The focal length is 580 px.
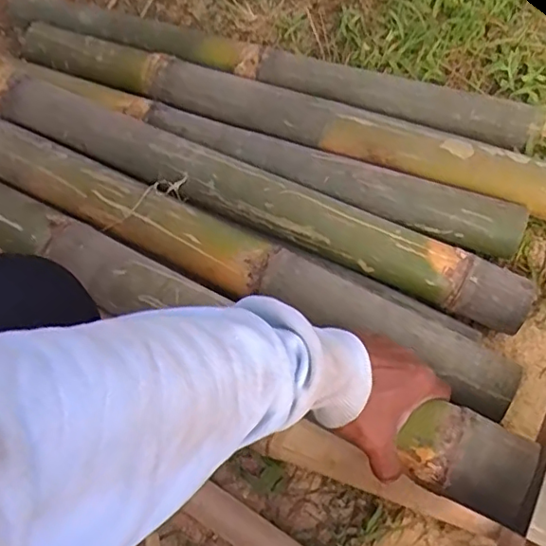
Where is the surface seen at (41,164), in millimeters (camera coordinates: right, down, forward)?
(-251, -117, 633)

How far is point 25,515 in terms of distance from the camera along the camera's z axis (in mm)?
257

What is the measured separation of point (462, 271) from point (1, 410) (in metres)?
0.453

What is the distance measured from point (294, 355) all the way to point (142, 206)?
28.6 centimetres

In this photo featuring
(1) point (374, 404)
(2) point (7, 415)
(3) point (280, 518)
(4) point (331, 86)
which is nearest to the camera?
(2) point (7, 415)

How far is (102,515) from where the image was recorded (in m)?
0.300

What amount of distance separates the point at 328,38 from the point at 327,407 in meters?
0.513

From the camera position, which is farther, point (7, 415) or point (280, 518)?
point (280, 518)

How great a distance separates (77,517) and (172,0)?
0.696 meters

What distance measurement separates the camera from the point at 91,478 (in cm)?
28.6

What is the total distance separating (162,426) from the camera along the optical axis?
30.6 cm

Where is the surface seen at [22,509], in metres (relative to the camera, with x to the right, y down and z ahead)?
(-0.110, 0.103, 0.254)

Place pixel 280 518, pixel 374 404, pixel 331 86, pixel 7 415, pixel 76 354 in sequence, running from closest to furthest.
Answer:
pixel 7 415 < pixel 76 354 < pixel 374 404 < pixel 280 518 < pixel 331 86

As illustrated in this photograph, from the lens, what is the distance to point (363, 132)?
64.7 cm

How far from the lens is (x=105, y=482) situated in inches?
11.52

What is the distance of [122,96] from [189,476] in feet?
1.605

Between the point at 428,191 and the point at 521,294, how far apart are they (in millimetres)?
138

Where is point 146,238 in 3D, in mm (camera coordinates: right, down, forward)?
(-129, -35, 594)

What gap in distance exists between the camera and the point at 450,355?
0.507 m

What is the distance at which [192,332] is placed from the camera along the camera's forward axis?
0.331 metres

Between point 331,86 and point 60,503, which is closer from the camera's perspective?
point 60,503

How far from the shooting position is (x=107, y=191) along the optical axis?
59.4 cm

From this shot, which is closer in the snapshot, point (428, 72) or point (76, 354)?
point (76, 354)
